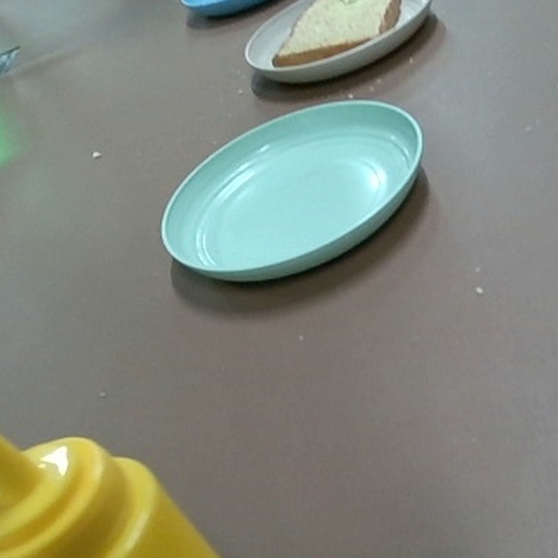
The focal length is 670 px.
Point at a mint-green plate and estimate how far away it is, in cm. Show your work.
Location: (297, 190)
Edges: (172, 254), (419, 131)
Apparent span = √((419 − 172)² + (254 − 131)²) = 276 px
Physical span ≈ 19.4 cm
Distance from the camera = focal length × physical span / apparent span = 670 × 19.4 / 276 = 47.1 cm
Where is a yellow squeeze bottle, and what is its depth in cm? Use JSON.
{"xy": [68, 517], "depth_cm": 15.4}
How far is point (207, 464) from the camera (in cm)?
35.1
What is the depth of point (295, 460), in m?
0.333
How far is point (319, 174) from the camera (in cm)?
50.6
